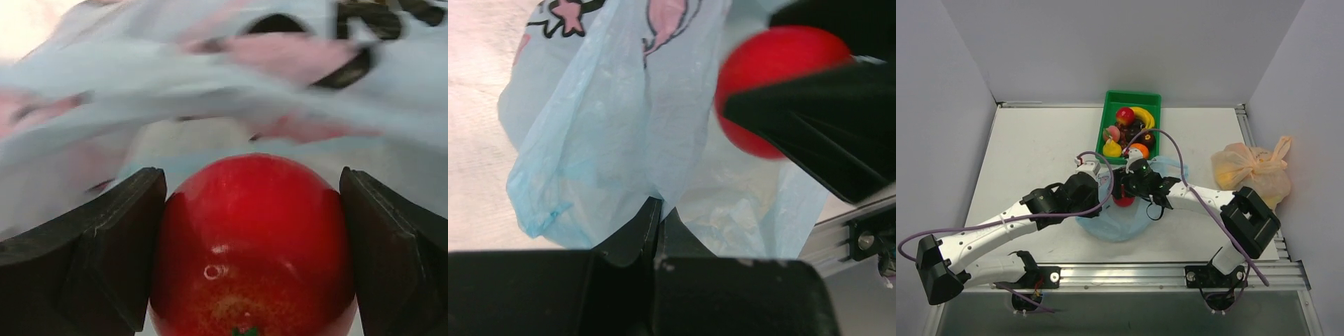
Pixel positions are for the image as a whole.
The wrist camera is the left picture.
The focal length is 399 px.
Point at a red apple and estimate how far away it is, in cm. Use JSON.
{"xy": [251, 269], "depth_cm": 10.0}
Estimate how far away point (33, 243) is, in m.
0.076
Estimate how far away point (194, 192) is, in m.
0.120
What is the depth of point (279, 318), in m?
0.099
